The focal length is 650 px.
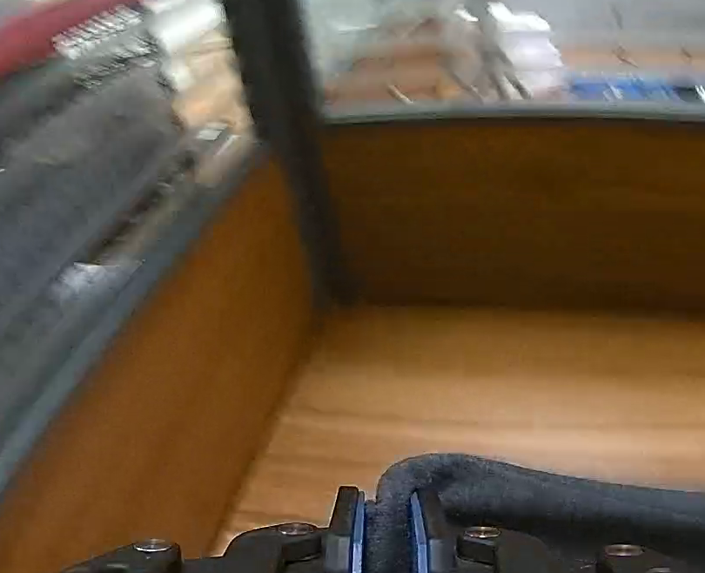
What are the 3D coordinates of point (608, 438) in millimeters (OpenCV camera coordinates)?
(120, 70, 284)

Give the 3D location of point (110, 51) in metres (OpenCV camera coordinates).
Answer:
(-0.102, -0.100, 0.249)

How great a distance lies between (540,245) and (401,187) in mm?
81

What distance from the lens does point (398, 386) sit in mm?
340

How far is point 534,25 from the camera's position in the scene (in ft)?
0.989

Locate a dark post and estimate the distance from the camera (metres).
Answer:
[265,42], 0.324 metres

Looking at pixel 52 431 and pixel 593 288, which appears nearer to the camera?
pixel 52 431

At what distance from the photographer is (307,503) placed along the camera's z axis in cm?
28.7

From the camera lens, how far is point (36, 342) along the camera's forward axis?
0.664 feet

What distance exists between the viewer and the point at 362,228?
369 mm

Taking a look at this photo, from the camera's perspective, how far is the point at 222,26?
319 millimetres

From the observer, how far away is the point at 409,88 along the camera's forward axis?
0.331 meters

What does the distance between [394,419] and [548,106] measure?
174mm

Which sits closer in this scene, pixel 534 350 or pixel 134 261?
pixel 134 261

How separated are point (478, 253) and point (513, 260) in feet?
0.066

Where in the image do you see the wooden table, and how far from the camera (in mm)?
(655, 398), 298 mm

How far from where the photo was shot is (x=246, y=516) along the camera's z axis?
0.285 m

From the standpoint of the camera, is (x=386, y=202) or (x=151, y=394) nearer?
(x=151, y=394)

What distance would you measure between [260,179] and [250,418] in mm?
124
